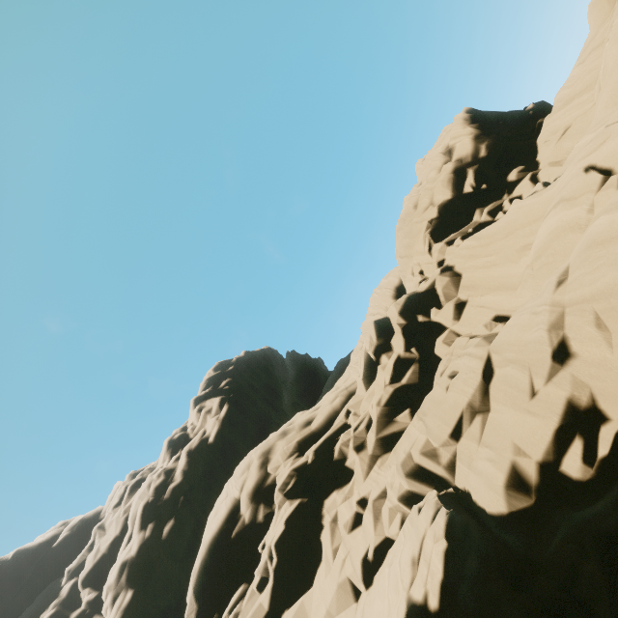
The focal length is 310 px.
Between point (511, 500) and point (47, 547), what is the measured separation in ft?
327

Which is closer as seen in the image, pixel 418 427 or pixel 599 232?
pixel 599 232

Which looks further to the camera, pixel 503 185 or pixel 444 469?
pixel 503 185

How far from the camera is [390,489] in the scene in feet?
43.3

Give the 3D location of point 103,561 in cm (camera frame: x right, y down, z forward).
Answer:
(-3260, 4012, 4909)

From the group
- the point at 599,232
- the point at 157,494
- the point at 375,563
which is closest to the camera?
the point at 599,232

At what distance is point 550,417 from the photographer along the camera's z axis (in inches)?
309

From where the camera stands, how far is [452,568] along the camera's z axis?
7.45 m

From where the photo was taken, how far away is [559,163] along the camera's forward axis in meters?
16.1

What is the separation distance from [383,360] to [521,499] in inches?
416

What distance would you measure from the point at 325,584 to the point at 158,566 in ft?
98.8

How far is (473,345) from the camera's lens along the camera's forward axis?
11.9 meters

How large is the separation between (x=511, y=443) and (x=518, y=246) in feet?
26.7

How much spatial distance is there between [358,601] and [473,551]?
7.36m

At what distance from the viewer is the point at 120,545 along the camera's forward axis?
49406 mm

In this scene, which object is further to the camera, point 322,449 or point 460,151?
point 460,151

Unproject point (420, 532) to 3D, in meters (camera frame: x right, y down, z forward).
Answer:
(3.04, 6.10, 8.43)

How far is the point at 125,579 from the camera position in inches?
1329

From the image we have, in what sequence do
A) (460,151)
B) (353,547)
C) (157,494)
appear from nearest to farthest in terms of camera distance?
1. (353,547)
2. (460,151)
3. (157,494)

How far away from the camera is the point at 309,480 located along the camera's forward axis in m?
18.0

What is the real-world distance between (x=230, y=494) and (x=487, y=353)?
21285mm

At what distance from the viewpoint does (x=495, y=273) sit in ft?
45.2

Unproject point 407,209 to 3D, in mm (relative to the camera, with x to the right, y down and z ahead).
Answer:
(7893, -7970, 24641)
